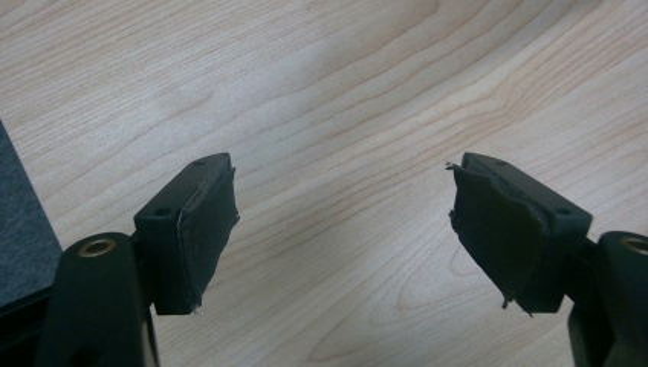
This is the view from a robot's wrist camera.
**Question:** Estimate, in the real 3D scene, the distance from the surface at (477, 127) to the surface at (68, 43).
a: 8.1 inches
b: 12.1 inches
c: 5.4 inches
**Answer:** a

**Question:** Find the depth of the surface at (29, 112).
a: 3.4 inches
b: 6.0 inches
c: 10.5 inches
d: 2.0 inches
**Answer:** b

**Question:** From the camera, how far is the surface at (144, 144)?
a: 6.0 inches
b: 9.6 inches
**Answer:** a

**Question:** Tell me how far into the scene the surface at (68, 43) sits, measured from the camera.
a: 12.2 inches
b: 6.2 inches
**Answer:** b

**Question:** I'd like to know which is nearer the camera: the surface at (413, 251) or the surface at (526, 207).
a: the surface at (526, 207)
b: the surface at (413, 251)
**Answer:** a

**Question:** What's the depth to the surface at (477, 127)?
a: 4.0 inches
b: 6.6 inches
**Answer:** b

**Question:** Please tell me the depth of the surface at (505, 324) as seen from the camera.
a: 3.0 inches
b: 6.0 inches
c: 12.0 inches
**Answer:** b

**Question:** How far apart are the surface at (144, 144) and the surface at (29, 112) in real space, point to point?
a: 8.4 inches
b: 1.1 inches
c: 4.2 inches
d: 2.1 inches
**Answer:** d

